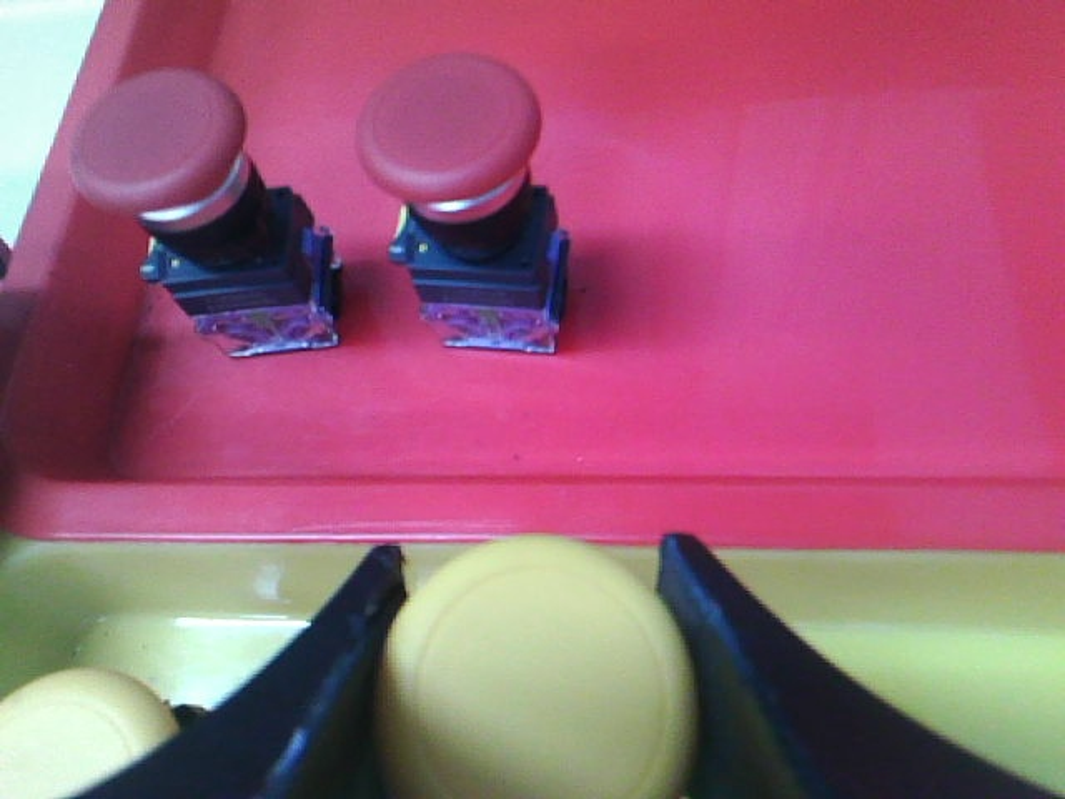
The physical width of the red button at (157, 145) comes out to 0.037 m.
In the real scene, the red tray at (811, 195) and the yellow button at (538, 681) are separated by 0.199 m, point to point.
